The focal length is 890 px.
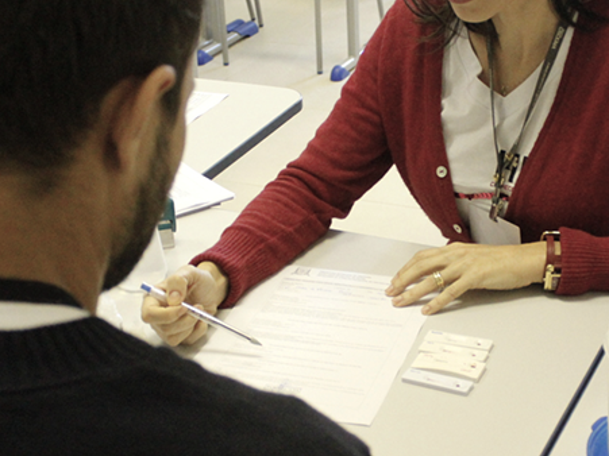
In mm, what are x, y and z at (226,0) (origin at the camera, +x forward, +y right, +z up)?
(5833, -509, 1482)

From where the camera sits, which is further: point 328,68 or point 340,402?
point 328,68

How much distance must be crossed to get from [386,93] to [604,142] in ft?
1.14

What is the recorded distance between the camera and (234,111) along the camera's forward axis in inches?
77.2

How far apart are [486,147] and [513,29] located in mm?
187

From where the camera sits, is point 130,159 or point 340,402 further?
point 340,402

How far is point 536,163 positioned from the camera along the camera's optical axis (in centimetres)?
132

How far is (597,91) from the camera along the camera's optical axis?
1.26 metres

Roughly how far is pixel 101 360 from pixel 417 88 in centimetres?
99

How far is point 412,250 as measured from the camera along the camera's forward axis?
1327 mm

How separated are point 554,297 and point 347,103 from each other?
19.0 inches

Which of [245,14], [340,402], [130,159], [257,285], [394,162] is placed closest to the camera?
[130,159]

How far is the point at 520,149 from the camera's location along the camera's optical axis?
1.36m

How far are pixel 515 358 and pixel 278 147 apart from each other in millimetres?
2613

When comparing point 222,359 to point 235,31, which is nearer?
point 222,359

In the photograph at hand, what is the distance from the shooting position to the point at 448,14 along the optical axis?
1392 millimetres

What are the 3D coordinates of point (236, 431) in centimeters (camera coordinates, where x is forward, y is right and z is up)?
(51, -4, -12)

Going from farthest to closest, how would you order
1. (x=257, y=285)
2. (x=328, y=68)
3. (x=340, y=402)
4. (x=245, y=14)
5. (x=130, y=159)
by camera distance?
1. (x=245, y=14)
2. (x=328, y=68)
3. (x=257, y=285)
4. (x=340, y=402)
5. (x=130, y=159)

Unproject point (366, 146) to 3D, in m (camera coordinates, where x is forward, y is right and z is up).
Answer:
(1.46, 0.10, 0.13)

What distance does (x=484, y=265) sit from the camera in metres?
1.18

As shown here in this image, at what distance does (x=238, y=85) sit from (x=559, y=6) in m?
0.98

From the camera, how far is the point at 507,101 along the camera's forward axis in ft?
4.45

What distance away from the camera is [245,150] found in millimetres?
1779
